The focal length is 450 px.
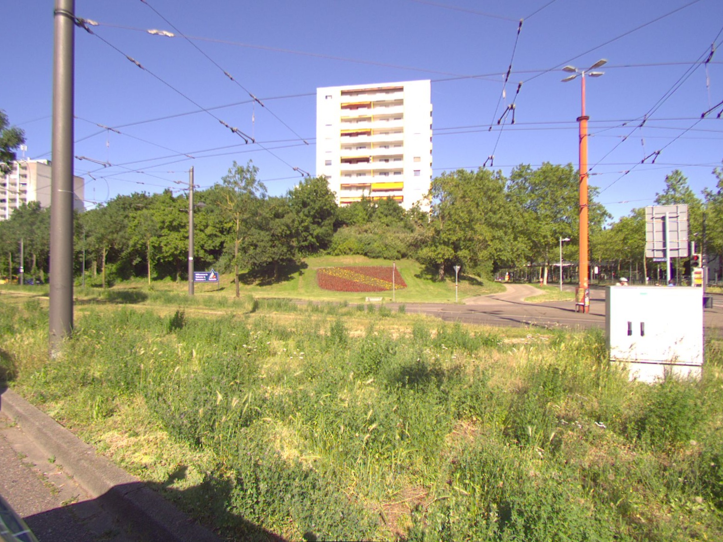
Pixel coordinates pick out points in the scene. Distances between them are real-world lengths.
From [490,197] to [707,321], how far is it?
73043mm

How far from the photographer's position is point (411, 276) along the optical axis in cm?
4930

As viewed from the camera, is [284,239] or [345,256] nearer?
[284,239]

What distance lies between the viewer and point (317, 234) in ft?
171

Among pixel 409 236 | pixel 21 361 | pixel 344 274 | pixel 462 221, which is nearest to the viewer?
pixel 21 361

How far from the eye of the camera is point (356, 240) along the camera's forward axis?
54.7 m

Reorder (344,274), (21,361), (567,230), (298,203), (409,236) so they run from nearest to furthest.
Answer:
(21,361), (344,274), (298,203), (409,236), (567,230)

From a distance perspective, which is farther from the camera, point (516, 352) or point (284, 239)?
point (284, 239)

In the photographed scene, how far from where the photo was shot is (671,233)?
29.9 m

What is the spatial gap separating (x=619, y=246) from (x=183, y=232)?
6926 centimetres

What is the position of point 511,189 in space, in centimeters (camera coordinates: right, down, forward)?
(2396, -1263, 7316)

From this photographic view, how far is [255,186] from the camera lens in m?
24.1

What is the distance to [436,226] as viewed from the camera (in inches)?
1747

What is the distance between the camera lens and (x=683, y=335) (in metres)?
6.52

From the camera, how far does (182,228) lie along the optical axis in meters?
53.0

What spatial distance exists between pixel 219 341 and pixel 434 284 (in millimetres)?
40533

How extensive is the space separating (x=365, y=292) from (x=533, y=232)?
1503 inches

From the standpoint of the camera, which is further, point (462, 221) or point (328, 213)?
point (328, 213)

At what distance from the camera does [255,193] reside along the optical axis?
2407 centimetres

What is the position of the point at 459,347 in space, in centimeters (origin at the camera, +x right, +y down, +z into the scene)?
(192, 147, 901)

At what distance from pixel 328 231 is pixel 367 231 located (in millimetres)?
5776

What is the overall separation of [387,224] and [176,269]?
27.3 meters

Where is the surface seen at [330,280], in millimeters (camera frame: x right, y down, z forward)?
(-3249, 934, 46884)
